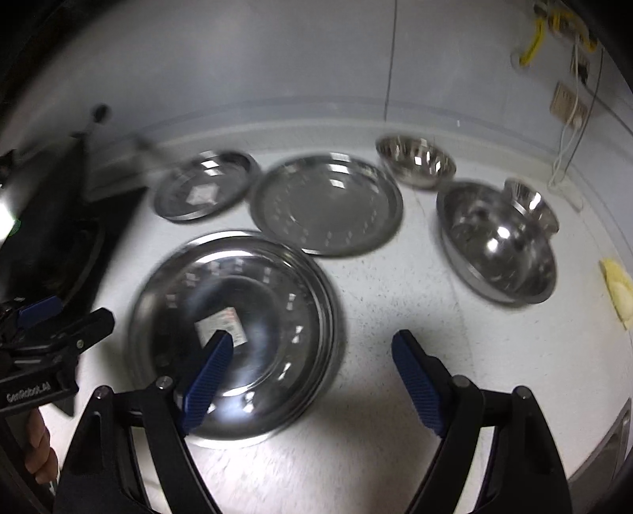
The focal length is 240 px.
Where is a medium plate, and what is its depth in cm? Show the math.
Pixel: (328, 206)
Endpoints: (249, 205), (403, 205)
Apparent span = 403 - 249 = 154 px
Actual span ~ 18.2 cm
Distance from the camera = focal length * actual span / apparent span = 240 * 18.2 / 154 = 28.4 cm
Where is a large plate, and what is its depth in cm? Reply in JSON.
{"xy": [253, 301], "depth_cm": 22.2}
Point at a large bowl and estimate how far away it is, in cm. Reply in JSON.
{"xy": [499, 245], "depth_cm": 25.5}
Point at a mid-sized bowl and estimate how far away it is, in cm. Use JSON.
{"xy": [415, 160], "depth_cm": 33.7}
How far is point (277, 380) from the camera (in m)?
0.18
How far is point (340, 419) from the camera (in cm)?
16.2
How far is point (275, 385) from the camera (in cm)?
17.8
